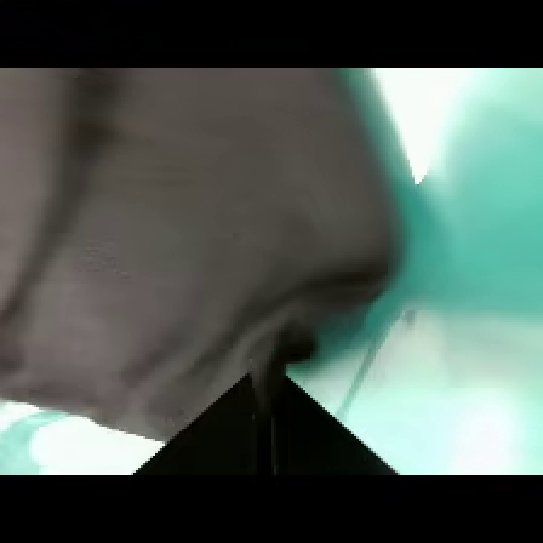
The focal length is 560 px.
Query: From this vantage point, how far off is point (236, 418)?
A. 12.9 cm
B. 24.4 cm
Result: A.
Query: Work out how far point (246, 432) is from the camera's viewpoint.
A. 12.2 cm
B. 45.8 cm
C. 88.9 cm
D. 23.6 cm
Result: A.
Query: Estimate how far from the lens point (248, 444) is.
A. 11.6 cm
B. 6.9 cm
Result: A.
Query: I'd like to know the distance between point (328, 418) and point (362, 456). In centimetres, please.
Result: 2.0 cm
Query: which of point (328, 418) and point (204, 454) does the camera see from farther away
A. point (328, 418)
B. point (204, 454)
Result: A.
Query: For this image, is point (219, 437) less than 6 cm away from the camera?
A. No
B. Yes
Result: A.
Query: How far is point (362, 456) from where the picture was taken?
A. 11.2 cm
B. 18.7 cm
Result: A.
